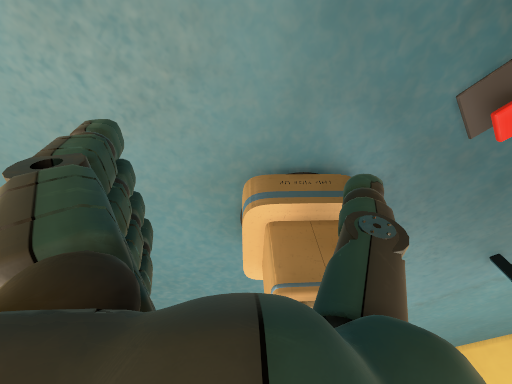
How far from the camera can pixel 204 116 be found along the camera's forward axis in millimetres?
732

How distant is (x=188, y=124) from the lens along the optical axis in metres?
0.747

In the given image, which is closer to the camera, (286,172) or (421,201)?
(286,172)

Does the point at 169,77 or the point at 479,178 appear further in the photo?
the point at 479,178

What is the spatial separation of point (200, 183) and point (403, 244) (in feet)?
2.838

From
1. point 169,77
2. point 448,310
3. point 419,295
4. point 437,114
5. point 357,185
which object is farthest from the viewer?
point 448,310

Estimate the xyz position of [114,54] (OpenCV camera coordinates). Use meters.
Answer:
(-0.402, -0.391, 0.609)

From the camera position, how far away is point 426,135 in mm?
817

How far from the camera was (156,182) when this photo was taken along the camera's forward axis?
897mm

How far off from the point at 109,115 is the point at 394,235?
870mm

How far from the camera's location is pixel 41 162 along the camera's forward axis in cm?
8.7

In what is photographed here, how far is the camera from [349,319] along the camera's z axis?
0.249ft

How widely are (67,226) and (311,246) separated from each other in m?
0.715

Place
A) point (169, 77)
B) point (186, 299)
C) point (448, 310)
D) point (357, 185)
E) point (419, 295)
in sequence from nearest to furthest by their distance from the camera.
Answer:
1. point (357, 185)
2. point (169, 77)
3. point (186, 299)
4. point (419, 295)
5. point (448, 310)

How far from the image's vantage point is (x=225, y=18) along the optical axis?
57.0 cm

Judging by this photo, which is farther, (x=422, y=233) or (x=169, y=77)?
(x=422, y=233)

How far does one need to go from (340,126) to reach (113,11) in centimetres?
74.5

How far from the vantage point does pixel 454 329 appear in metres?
2.296

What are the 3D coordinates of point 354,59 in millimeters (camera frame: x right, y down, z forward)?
(296, -399, 645)

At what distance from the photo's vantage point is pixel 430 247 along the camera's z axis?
129.5 centimetres

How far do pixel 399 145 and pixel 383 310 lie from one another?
948 millimetres

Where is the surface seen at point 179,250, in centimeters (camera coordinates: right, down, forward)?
(-42.8, 32.7, 119.8)

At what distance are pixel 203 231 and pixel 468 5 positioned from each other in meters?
1.220
